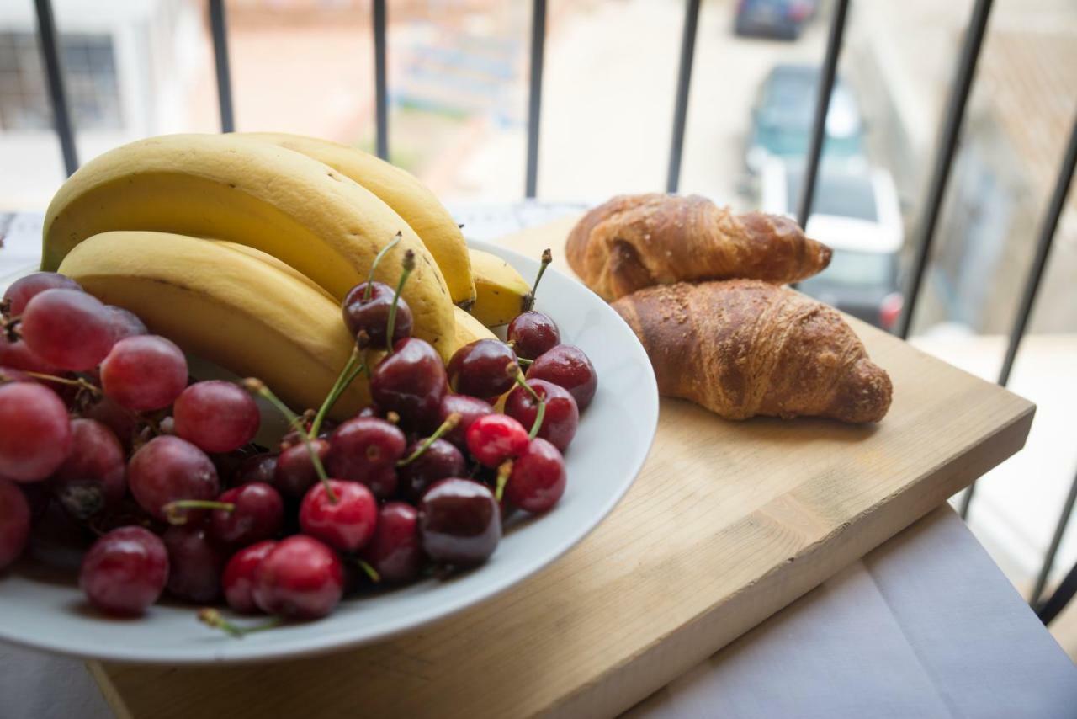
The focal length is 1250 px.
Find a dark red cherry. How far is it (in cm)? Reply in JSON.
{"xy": [411, 384], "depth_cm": 39.2}
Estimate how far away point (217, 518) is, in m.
0.374
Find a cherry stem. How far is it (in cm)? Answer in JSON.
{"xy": [296, 425], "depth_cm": 37.0}
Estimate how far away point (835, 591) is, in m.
0.504
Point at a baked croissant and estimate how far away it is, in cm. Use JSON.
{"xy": [755, 350], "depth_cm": 54.8}
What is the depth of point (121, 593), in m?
0.356
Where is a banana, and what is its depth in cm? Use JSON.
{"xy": [249, 215], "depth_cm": 43.1}
